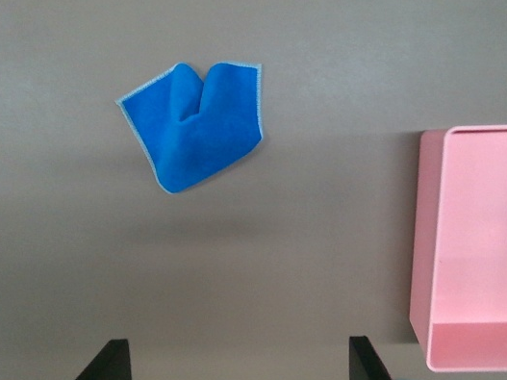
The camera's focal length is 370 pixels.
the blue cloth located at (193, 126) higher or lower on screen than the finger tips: higher
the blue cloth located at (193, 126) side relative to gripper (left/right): left
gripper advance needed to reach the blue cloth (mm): 305
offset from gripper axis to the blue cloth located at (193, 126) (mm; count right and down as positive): (-74, -124)
